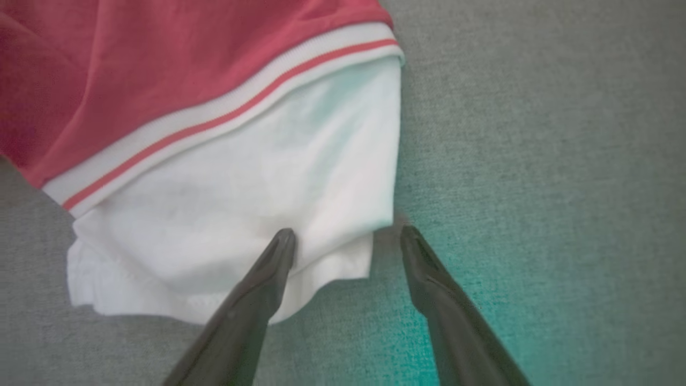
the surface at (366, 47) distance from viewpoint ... 10.3 cm.
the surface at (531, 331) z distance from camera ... 9.4 cm.
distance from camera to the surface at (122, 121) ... 10.2 cm.
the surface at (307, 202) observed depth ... 10.3 cm.
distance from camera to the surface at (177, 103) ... 10.7 cm.
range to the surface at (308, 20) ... 10.6 cm.
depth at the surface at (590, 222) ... 9.6 cm.
